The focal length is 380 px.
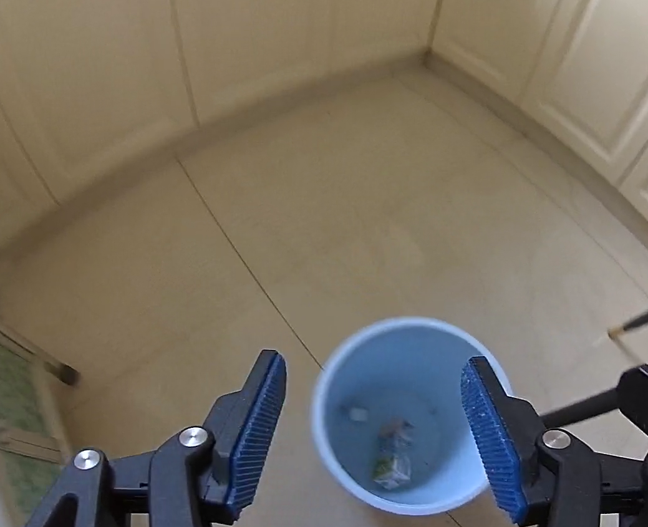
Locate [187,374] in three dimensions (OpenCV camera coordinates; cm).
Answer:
(-27.2, 21.5, 74.9)

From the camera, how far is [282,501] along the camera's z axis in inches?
24.78

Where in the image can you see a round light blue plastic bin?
[410,412]

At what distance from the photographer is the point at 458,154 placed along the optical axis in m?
1.080

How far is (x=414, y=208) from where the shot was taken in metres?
0.975

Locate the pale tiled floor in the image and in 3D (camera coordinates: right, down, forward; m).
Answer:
(345,214), at (0.049, -0.116, 0.962)

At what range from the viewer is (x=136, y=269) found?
34.10 inches

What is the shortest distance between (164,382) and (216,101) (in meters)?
0.692

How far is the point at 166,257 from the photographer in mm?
883

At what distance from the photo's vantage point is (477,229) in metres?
0.944

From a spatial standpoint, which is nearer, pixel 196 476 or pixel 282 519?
pixel 196 476

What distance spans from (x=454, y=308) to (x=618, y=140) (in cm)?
69.7

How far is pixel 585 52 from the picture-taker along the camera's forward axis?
0.820 m

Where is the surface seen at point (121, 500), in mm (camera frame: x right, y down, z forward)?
(-45, 49, 68)

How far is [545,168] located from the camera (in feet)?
3.504

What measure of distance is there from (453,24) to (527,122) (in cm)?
42.8

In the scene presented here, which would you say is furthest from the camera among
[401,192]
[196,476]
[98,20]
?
[401,192]

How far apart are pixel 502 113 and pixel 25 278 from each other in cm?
151.5

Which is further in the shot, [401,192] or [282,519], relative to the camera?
[401,192]
